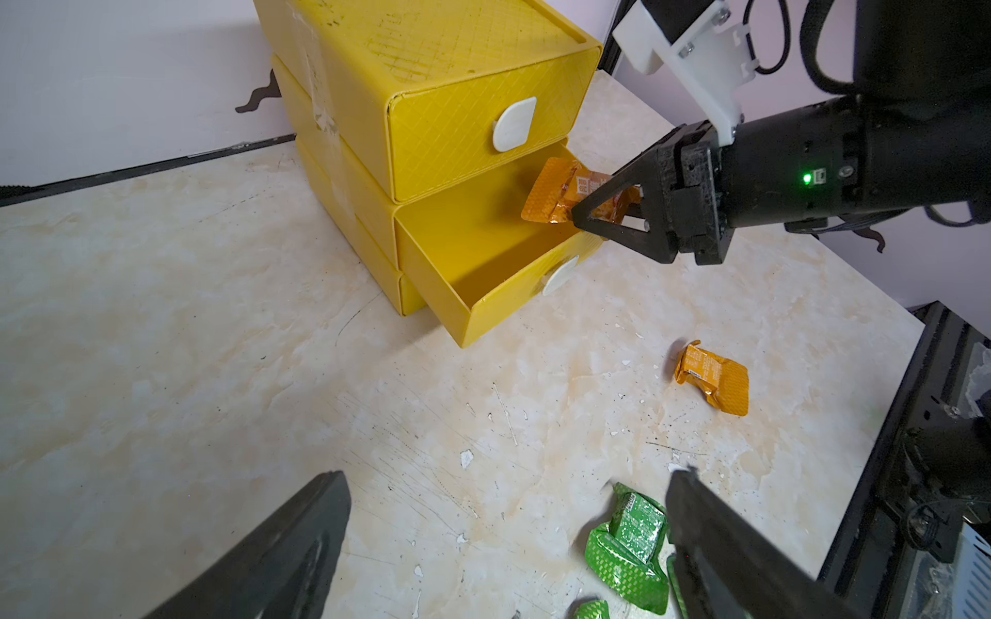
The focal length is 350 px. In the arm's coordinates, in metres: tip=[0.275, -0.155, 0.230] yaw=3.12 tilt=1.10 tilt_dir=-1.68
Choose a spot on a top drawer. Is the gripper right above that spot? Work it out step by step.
Top drawer: pixel (411, 74)
Where the gripper would land: (452, 535)
Offset right in the image ≈ -0.051 m
Offset up in the image ≈ 0.193 m
Image right, in the arm's axes = (cos(yaw), sin(yaw)) = (cos(3.12), sin(3.12)) = (-1.000, 0.022)
Image up, in the arm's axes = (-sin(yaw), cos(yaw)) = (-0.022, -1.000)
Move = offset right * image right + offset up * image up = -0.051 * (-1.000, 0.022) + 0.193 * (-0.022, -1.000) = (0.047, -0.194) m
Target = tip + move = (0.275, -0.155) + (0.047, -0.194) = (0.322, -0.349) m
Distance to move = sqrt(0.047^2 + (-0.194)^2) = 0.200 m
Lined up (within 0.02 m)? 0.200 >= 0.02, so no
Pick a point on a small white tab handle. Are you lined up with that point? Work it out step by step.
Small white tab handle: pixel (511, 130)
Where the gripper would land: (452, 535)
Offset right in the image ≈ 0.014 m
Offset up in the image ≈ 0.224 m
Image right, in the arm's axes = (cos(yaw), sin(yaw)) = (cos(3.12), sin(3.12)) = (-1.000, 0.022)
Image up, in the arm's axes = (-sin(yaw), cos(yaw)) = (-0.022, -1.000)
Move = offset right * image right + offset up * image up = 0.014 * (-1.000, 0.022) + 0.224 * (-0.022, -1.000) = (-0.019, -0.224) m
Target = tip + move = (0.275, -0.155) + (-0.019, -0.224) = (0.256, -0.379) m
Distance to move = sqrt((-0.019)^2 + (-0.224)^2) = 0.225 m
Lined up (within 0.02 m)? 0.225 >= 0.02, so no
